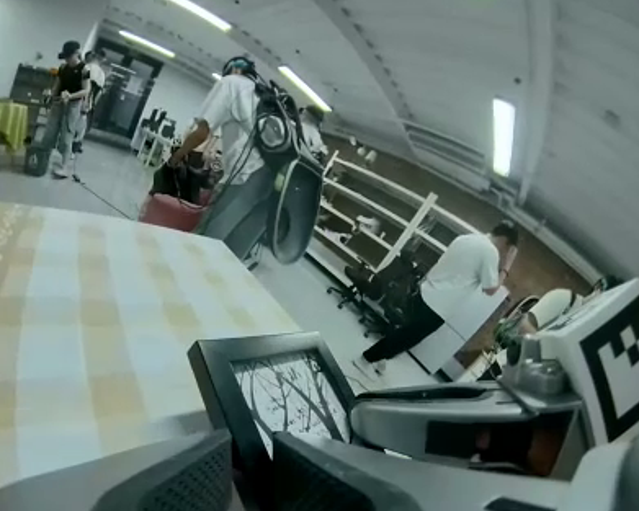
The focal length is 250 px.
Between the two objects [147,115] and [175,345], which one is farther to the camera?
[147,115]

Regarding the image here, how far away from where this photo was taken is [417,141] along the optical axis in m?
3.99

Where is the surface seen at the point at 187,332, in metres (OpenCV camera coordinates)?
(-0.108, 0.061, 0.176)

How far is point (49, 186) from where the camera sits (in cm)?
162.9

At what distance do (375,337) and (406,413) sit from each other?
3390 mm

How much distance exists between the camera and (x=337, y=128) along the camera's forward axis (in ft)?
16.90

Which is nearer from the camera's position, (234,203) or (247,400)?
(247,400)

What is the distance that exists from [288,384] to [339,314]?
309.5 centimetres

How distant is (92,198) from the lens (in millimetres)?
1961

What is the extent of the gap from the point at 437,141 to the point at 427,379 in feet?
11.06

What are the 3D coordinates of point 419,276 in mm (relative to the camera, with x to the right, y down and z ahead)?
(1382, 258, 3504)

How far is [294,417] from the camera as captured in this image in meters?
0.13

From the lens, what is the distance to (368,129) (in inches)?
189.53

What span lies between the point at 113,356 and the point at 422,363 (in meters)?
3.91

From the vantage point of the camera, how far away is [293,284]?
10.057ft

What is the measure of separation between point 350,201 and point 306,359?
15.171 feet

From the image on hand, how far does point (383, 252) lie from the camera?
4132mm

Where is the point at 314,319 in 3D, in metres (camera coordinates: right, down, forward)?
(-0.036, 0.660, 2.560)

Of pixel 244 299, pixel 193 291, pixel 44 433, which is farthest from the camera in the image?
pixel 244 299

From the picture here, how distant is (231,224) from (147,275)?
3.025ft

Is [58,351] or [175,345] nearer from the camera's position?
[58,351]

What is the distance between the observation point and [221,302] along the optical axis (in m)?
0.25

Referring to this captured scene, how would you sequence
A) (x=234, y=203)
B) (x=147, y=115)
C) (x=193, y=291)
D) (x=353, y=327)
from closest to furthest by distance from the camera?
1. (x=193, y=291)
2. (x=234, y=203)
3. (x=353, y=327)
4. (x=147, y=115)
